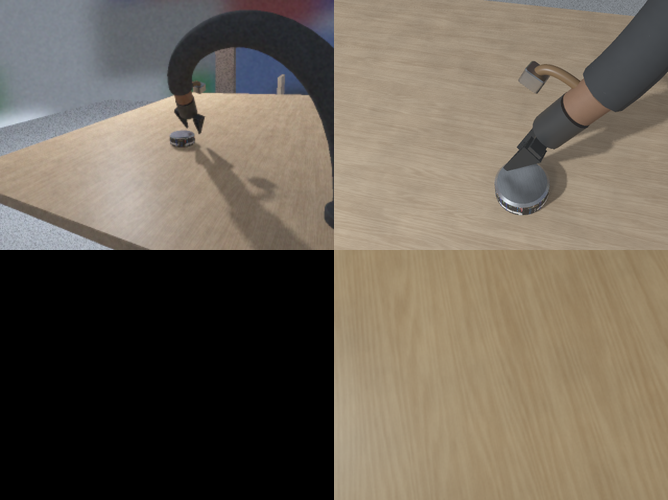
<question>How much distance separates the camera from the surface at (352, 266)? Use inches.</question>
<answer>Around 10.8 inches</answer>
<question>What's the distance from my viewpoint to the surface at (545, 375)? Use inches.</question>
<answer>Around 8.0 inches</answer>
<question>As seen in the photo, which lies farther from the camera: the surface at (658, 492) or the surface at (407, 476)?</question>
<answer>The surface at (407, 476)</answer>
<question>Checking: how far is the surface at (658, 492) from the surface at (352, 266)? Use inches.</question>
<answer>Around 8.7 inches</answer>
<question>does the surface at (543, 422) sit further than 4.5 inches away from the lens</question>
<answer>Yes</answer>
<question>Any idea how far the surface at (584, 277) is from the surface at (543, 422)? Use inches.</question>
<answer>Around 3.2 inches</answer>
